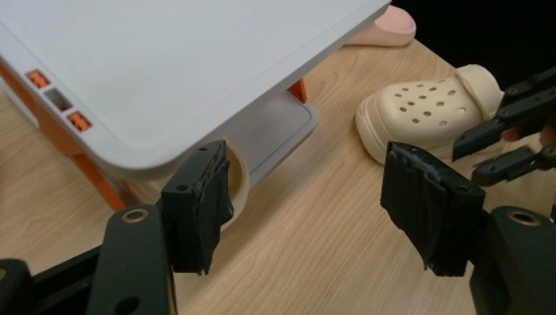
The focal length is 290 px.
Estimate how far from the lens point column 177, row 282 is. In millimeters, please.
240

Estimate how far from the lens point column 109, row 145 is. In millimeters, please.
107

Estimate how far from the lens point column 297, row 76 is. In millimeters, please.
159

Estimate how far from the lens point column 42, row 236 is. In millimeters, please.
232

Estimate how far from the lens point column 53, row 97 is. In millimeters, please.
113

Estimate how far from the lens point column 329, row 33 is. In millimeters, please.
176

